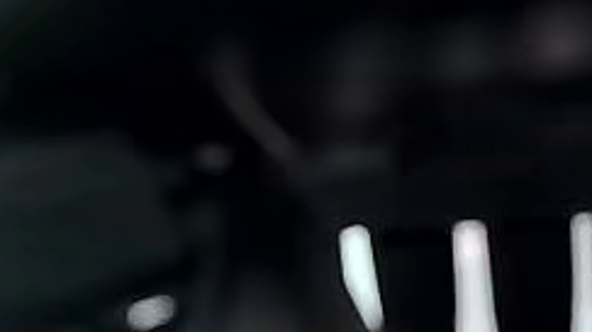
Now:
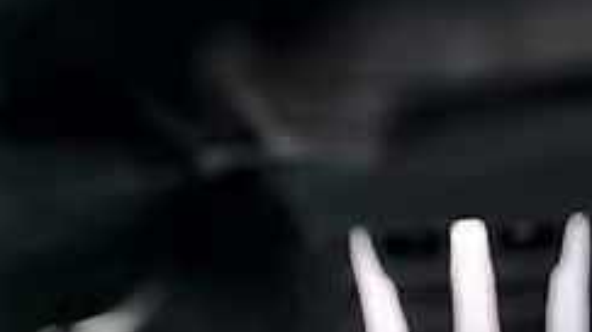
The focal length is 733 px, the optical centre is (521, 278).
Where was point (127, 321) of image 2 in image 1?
moved
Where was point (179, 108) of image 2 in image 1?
on the gripper
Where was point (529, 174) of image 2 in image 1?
on the gripper
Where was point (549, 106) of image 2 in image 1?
on the gripper
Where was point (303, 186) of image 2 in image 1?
on the gripper
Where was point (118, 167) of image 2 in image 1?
on the gripper
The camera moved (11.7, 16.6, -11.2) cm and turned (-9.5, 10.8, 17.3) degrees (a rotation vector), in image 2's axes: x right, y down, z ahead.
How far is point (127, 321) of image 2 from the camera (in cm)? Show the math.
Match in image 1: it moved, so can't triangulate
Depth by eye ≈ 6.4 cm
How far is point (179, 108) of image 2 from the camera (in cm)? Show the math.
Match in image 1: it moves with the camera, so can't triangulate
Depth by eye ≈ 6.2 cm
